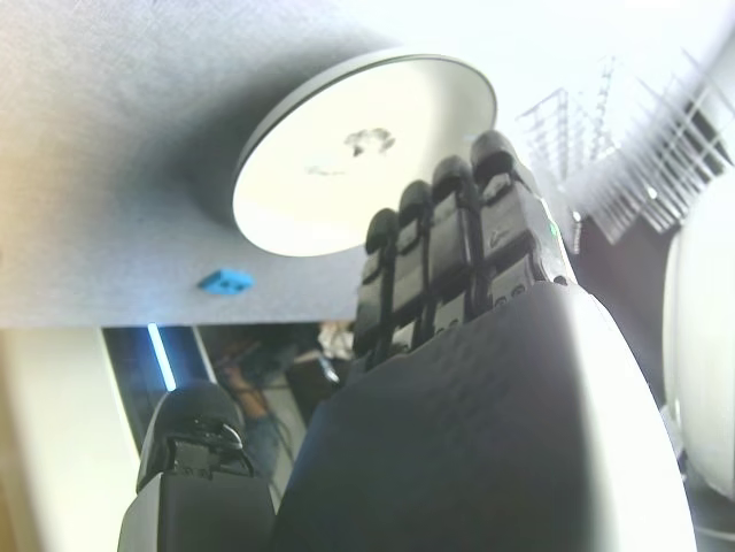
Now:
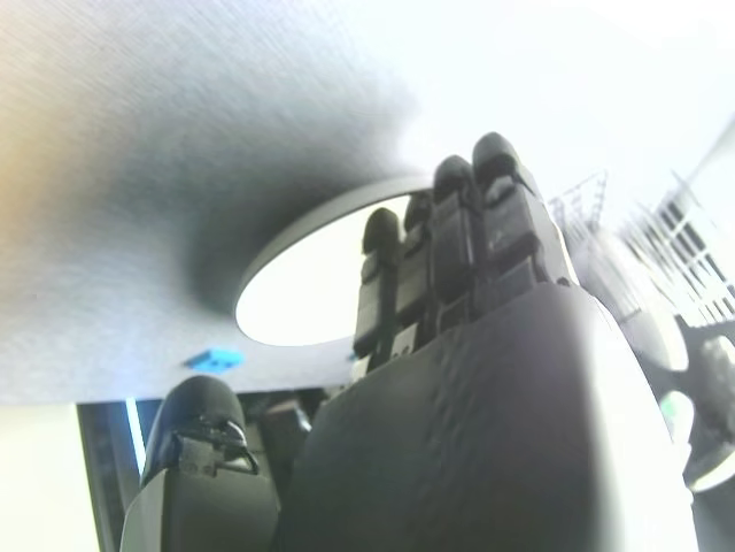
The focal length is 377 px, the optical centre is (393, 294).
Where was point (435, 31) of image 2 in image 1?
out of view
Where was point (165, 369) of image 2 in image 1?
[181, 291]
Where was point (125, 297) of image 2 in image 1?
[125, 203]
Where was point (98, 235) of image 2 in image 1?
[84, 125]
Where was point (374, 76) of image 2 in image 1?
out of view
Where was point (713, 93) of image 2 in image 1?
out of view
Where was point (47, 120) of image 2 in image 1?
out of view
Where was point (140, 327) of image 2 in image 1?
[146, 240]
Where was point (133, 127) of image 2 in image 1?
out of view
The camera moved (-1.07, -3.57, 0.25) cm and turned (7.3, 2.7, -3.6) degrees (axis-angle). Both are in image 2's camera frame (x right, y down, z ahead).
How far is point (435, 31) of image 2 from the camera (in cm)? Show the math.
In image 1: out of view, so can't triangulate
Depth ≈ 14.6 cm
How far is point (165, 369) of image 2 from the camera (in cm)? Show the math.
In image 1: (181, 291)
Lens distortion: small
Corrected for the turn = (181, 291) rotated by (-7.3, -2.7, 3.6) degrees = (155, 325)
Shift in y = 325 - 369 = -44 px
Pixels from centre = 325 - 294 = 31 px
Depth = (focal length × move down - pixels from centre × move ahead) / shift = (377 × (-3.57) - 31 × 0.25) / (-44) = (-1345.89 - 7.75) / (-44) = -1353.64 / (-44) = 30.8 cm
